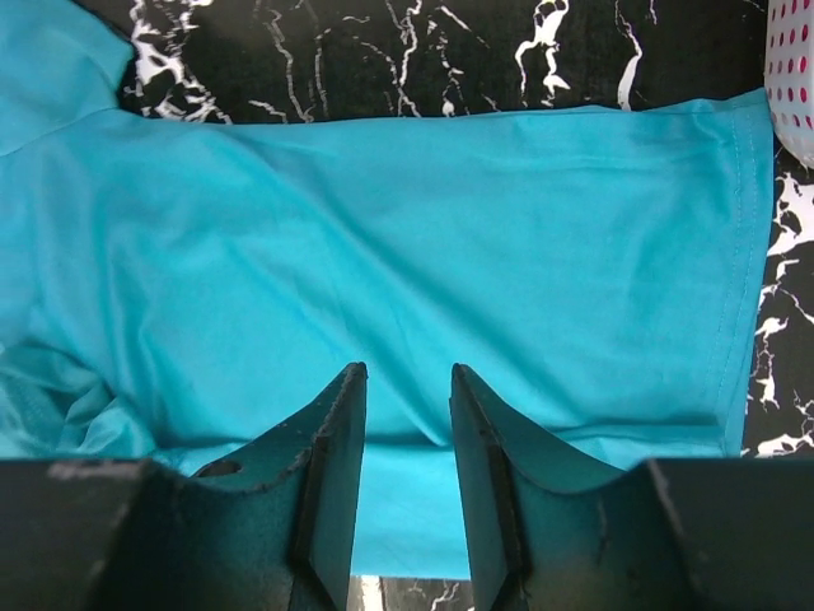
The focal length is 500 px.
Which way is the teal fabric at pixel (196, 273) from the gripper, left or right? Reply in plain English.
=> Left!
what's the side-to-side gap from the fingers to the white basket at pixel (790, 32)
Reply in plain English.
=> Something like 16.2 cm right.
Along the gripper's forward direction, how far do the fingertips have left to the white basket? Reply in plain English.
=> 14.2 cm more.
I need the approach-axis distance from the fingertips to the teal fabric. Reply in plain English.
=> I'd say 13.6 cm.
